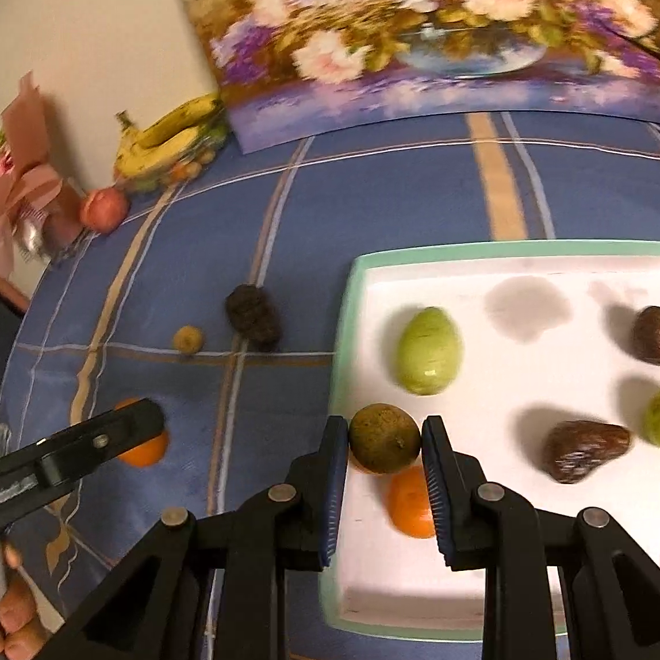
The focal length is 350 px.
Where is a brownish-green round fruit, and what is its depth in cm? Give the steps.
Pixel: (383, 434)
Opposite edges: (384, 403), (384, 473)
Size in the image = 473 - 403 = 70 px
Real size: about 2.5 cm
Depth = focal length * real size / size in the image = 350 * 2.5 / 70 = 12.5 cm
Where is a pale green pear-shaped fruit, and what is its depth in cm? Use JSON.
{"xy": [428, 359], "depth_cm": 18.7}
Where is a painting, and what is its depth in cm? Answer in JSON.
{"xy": [317, 35], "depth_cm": 28.4}
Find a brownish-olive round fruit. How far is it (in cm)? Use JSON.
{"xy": [655, 333], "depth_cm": 16.9}
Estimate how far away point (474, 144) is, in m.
0.310
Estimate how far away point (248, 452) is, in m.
0.224
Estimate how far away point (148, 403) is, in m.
0.130
